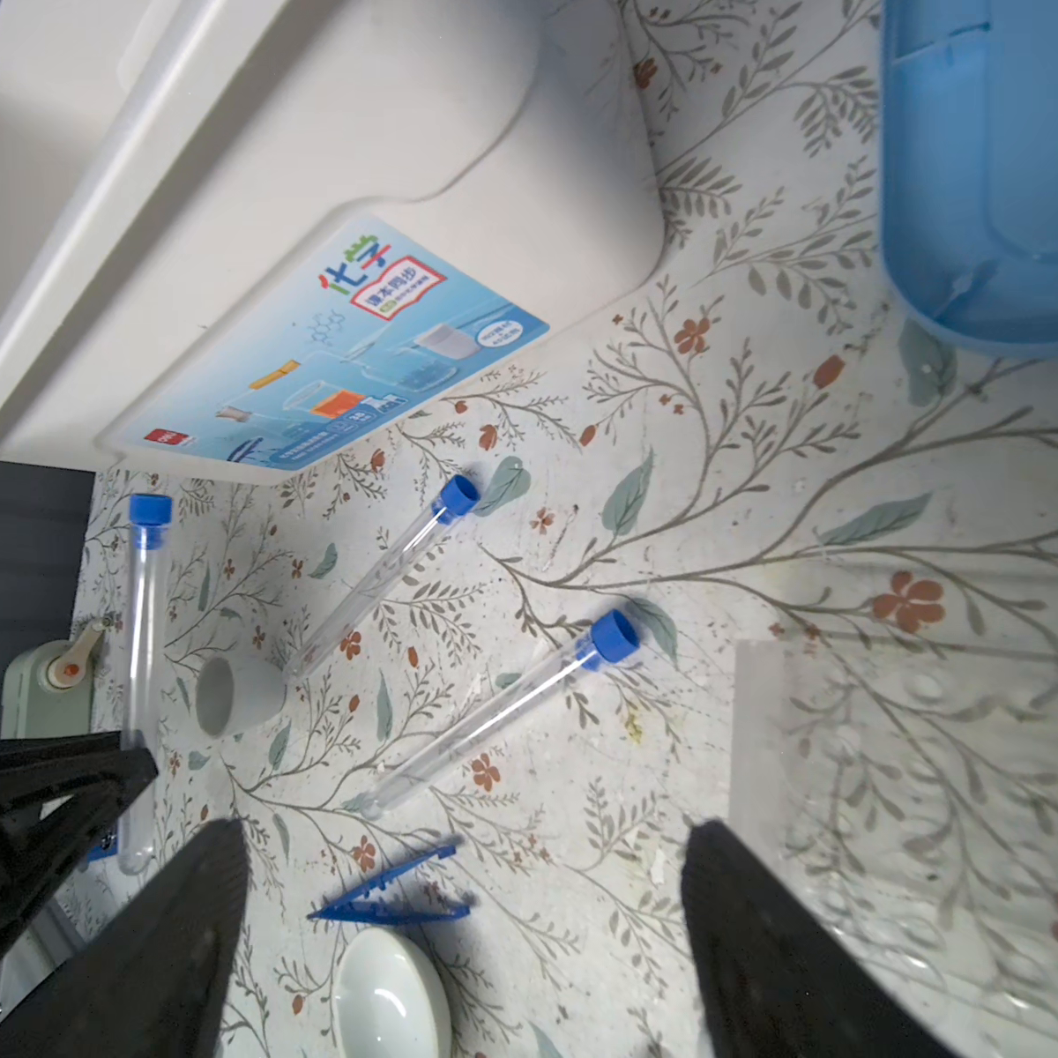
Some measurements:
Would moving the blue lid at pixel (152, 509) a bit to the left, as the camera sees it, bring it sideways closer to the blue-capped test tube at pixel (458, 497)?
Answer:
no
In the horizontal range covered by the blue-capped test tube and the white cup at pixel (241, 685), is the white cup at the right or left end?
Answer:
left
